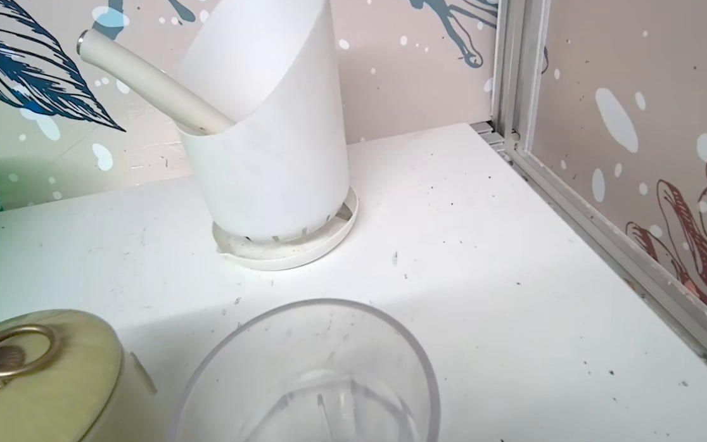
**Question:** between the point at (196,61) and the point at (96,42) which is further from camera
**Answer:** point at (196,61)

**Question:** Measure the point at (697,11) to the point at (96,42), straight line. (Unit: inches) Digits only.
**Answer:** 14.8

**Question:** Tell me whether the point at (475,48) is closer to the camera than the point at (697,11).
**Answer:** No

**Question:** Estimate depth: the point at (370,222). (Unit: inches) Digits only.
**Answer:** 14.0

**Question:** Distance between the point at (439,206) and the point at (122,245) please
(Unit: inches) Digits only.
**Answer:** 10.7

